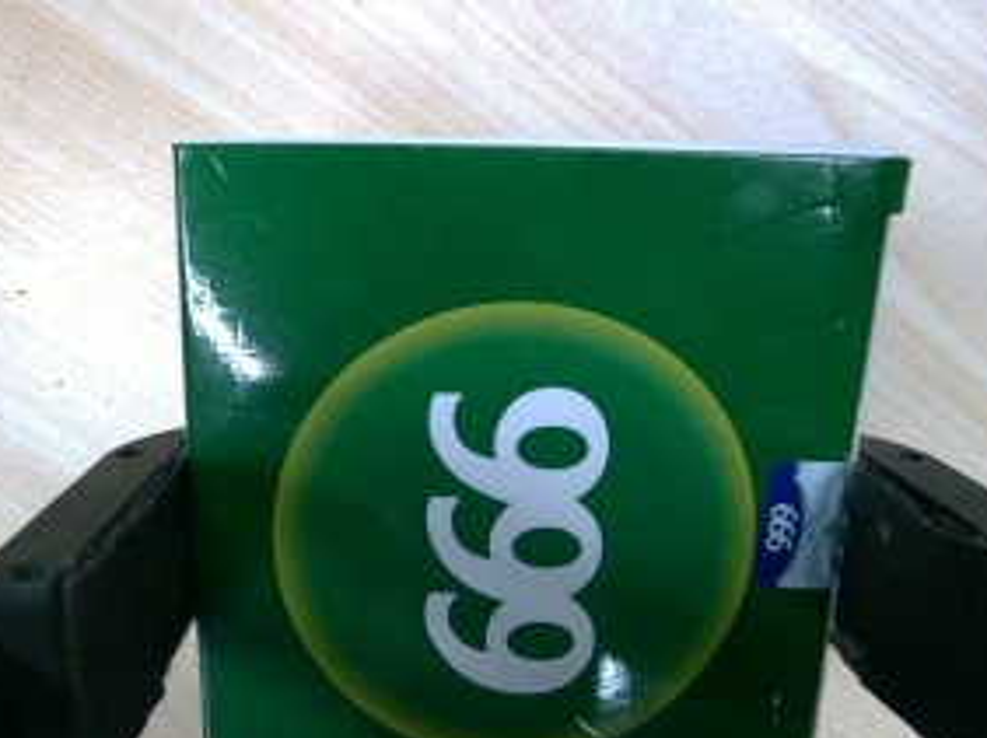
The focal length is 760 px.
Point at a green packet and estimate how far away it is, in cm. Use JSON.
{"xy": [526, 341], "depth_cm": 8.1}
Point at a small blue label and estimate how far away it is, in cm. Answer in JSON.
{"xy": [796, 529], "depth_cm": 8.5}
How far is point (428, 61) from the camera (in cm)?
14.8
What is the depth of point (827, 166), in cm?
7.6
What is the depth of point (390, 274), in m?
0.080
